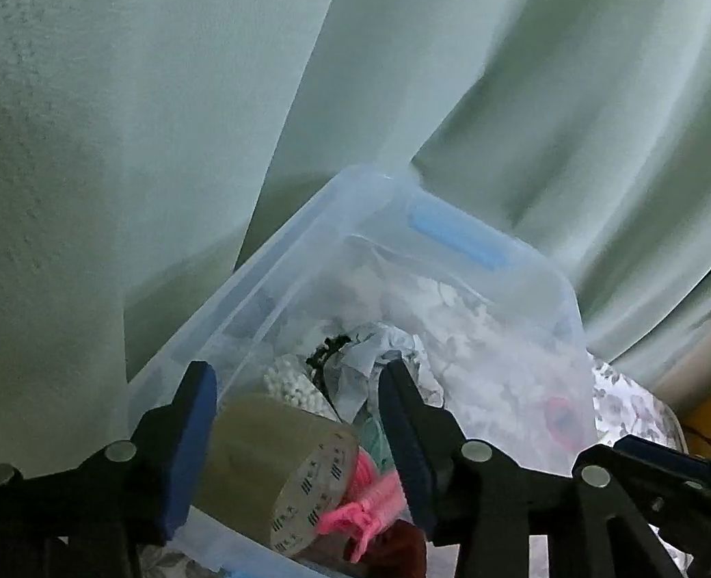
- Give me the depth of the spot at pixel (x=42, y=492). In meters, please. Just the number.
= 0.057
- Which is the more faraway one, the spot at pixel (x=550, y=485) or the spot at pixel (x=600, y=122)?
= spot at pixel (x=600, y=122)
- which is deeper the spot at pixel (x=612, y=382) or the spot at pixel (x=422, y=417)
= spot at pixel (x=612, y=382)
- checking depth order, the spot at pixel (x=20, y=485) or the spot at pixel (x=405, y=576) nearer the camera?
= spot at pixel (x=20, y=485)
